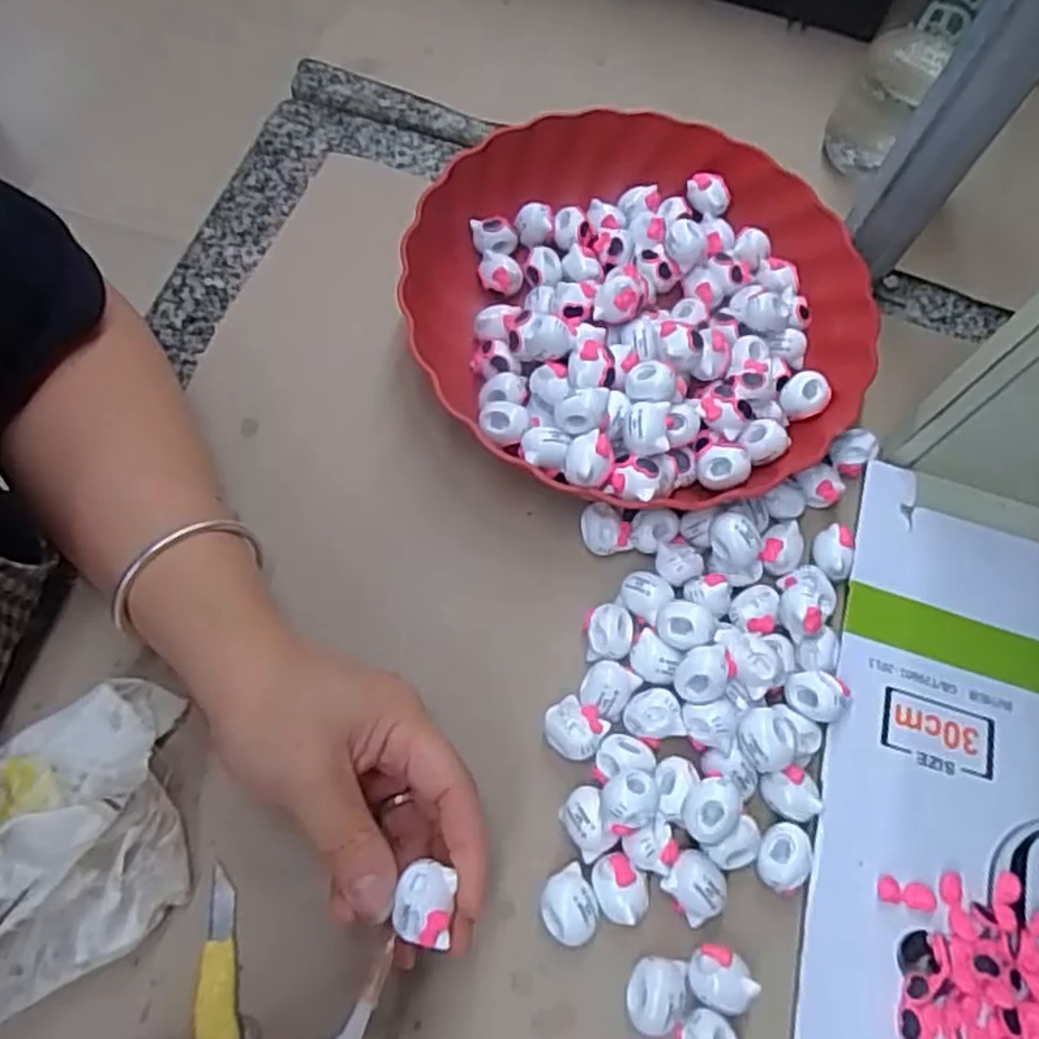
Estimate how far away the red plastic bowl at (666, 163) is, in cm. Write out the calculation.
Edges: (400, 309), (877, 309)
Physical size ≈ 25.6 cm
Size in the image = 877 - 400 = 477 px
Focal length ≈ 810 px
Distance = focal length * physical size / size in the image = 810 * 25.6 / 477 = 43.5 cm
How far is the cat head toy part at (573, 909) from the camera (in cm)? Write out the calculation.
Edges: (573, 861), (573, 948)
Physical size ≈ 3.5 cm
Size in the image = 948 - 861 = 87 px
Distance = focal length * physical size / size in the image = 810 * 3.5 / 87 = 32.6 cm
